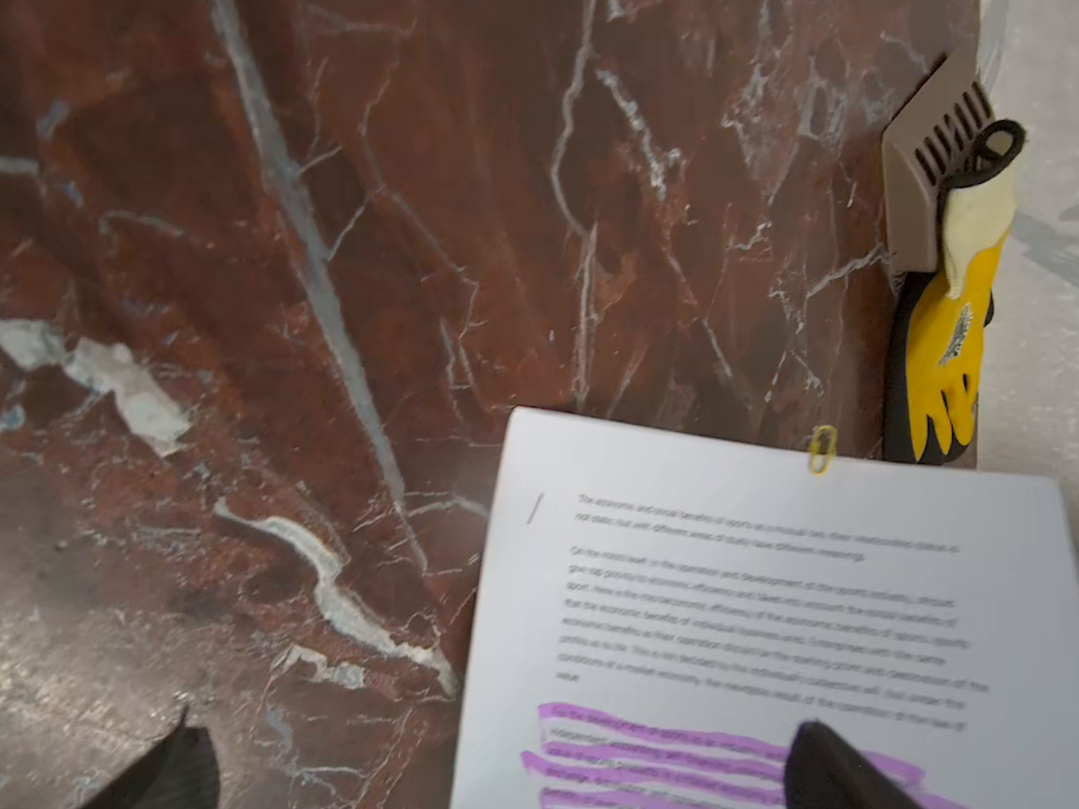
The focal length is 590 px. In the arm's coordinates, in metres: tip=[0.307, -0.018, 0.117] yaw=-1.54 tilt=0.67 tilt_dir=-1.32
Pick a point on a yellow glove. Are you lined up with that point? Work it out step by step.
Yellow glove: at (945, 337)
Going straight down, the gripper lands at: (275, 508)
Offset right in the image ≈ 0.417 m
Offset up in the image ≈ 0.001 m
Image right, in the arm's axes = (cos(yaw), sin(yaw)) = (cos(-1.54), sin(-1.54)) = (0.031, -1.000)
Image up, in the arm's axes = (-sin(yaw), cos(yaw)) = (1.000, 0.031)
Move = offset right · image right + offset up · image up = 0.417 · (0.031, -1.000) + 0.001 · (1.000, 0.031) = (0.014, -0.417) m
Goal = tip + move = (0.307, -0.018) + (0.014, -0.417) = (0.321, -0.435) m
Distance to move = √(0.014² + (-0.417)²) = 0.417 m
Lined up (within 0.02 m)? 0.417 ≥ 0.02, so no
